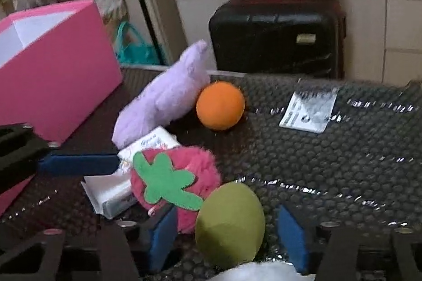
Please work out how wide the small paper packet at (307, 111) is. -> 0.038m
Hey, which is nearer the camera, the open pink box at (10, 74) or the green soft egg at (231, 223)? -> The green soft egg
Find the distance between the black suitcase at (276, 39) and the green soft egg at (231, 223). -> 0.739m
